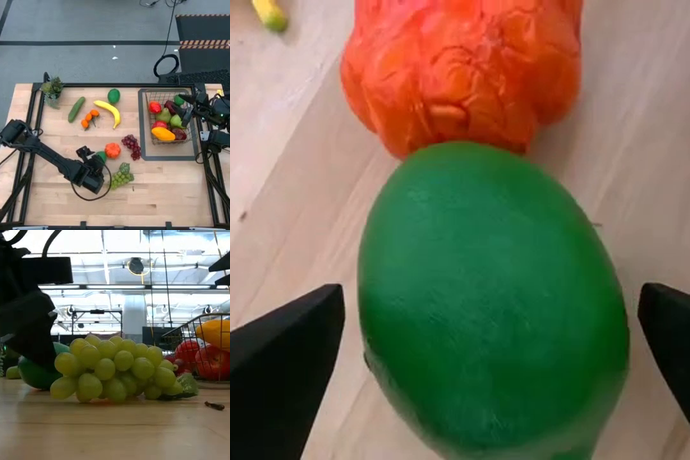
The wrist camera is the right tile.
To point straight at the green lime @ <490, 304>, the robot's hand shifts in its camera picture up.
